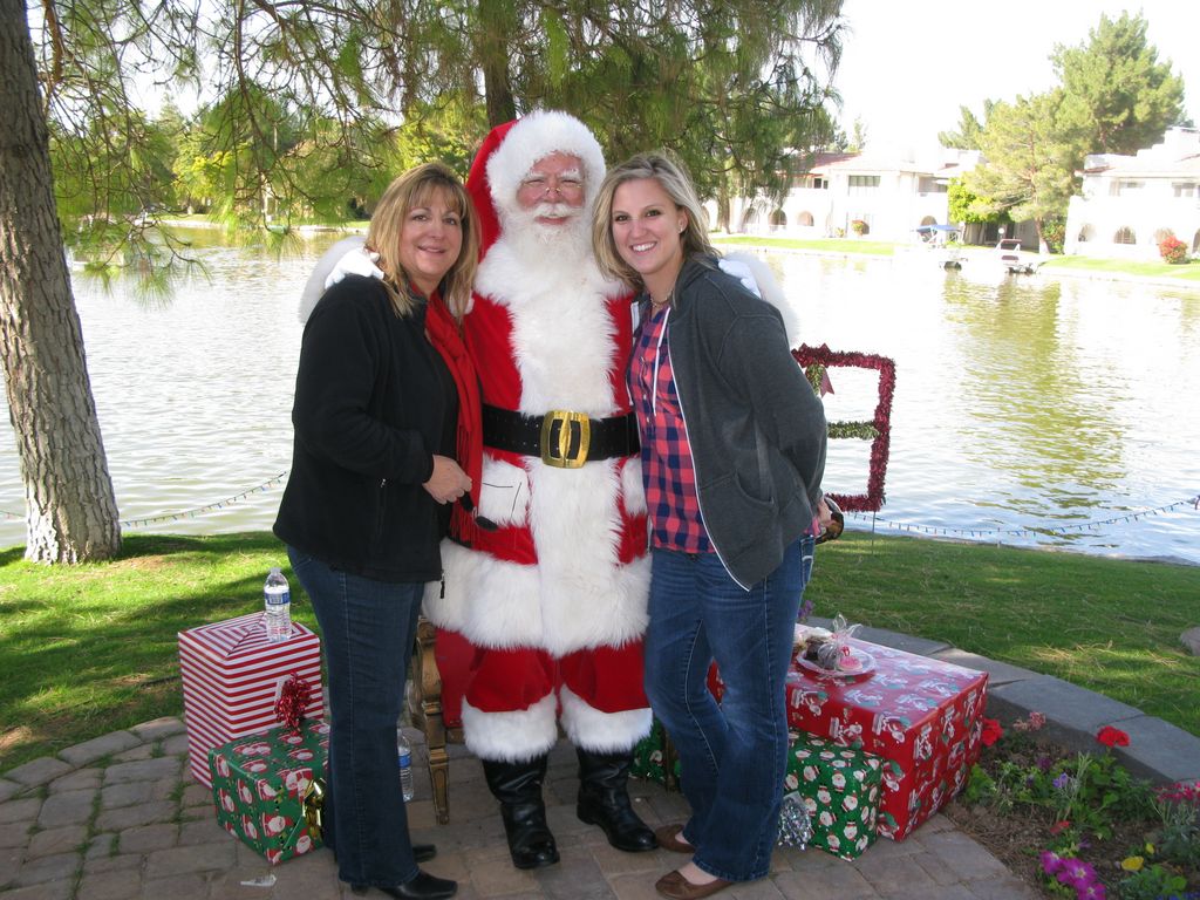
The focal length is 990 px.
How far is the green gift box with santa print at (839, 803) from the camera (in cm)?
279.1
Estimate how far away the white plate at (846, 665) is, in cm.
310.3
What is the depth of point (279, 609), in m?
3.061
